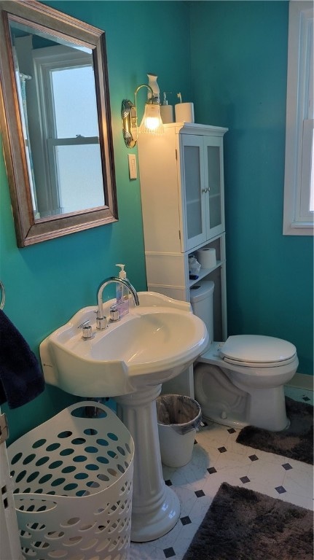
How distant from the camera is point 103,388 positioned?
4.68 feet

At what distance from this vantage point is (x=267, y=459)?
2064mm

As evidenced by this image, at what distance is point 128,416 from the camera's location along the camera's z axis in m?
1.68

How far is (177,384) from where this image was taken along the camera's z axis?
2.26m

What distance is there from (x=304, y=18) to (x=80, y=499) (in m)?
2.47

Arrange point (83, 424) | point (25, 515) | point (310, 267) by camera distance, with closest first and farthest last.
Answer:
point (25, 515), point (83, 424), point (310, 267)

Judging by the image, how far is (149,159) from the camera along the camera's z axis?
203 cm

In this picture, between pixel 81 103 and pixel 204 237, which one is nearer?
pixel 81 103

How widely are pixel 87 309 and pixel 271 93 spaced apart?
164 cm

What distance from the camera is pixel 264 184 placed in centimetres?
257

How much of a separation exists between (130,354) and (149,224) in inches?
26.7

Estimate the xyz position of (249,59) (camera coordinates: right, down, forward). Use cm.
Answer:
(52, -124, 244)

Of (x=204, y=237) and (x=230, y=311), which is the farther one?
(x=230, y=311)

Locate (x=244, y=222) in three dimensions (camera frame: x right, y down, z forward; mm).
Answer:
(539, -357, 2676)

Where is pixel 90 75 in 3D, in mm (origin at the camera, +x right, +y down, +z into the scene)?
(-257, -793, 1686)

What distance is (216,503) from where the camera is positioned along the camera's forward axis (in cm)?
181

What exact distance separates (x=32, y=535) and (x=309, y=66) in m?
2.48

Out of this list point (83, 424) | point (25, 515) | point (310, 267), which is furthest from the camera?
point (310, 267)

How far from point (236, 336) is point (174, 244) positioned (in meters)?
0.73

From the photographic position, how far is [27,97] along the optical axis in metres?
1.39

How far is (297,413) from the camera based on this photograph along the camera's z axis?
93.4 inches

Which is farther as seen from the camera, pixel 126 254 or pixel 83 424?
pixel 126 254

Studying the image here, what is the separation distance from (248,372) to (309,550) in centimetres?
80
